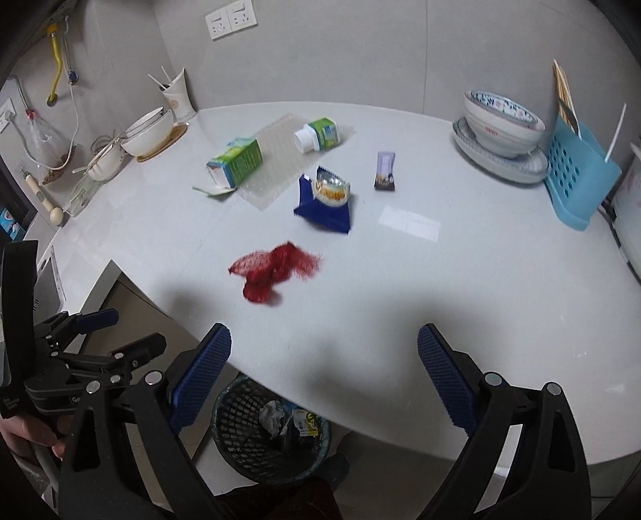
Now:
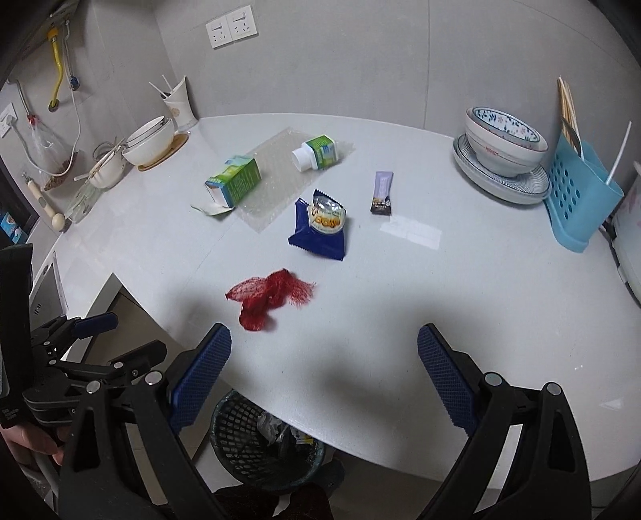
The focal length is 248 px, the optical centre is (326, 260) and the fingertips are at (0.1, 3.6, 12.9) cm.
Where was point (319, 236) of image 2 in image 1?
[324, 209]
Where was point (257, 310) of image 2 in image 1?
[261, 284]
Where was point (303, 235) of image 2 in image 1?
[307, 208]
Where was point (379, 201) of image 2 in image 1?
[382, 178]
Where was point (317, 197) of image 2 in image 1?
[320, 173]
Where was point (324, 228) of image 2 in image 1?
[329, 201]
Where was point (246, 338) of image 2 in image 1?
[250, 314]
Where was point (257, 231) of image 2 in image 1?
[260, 209]
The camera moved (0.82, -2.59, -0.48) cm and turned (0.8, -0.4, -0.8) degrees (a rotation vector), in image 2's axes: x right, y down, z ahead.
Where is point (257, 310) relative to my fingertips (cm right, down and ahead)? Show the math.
In image 1: (261, 284)
Lens distortion: too large to triangulate
Estimated depth: about 23.8 cm
Right of the camera: about -7.0 cm
Down from the camera: about 5.0 cm
From the fingertips = (right, down, depth) - fingertips = (-7.0, 5.0, 23.8) - (0.1, 3.6, 12.9) = (-7.1, 1.4, 10.9) cm
Between the fingers? no
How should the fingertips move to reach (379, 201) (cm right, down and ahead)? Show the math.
In image 1: (382, 178)
Lens distortion: too large to triangulate
Estimated depth: about 32.1 cm
Right of the camera: about 7.1 cm
Down from the camera: about -7.9 cm
From the fingertips = (right, down, depth) - fingertips = (7.1, -7.9, 32.1) - (0.1, 3.6, 12.9) = (7.0, -11.5, 19.2) cm
Between the fingers? no
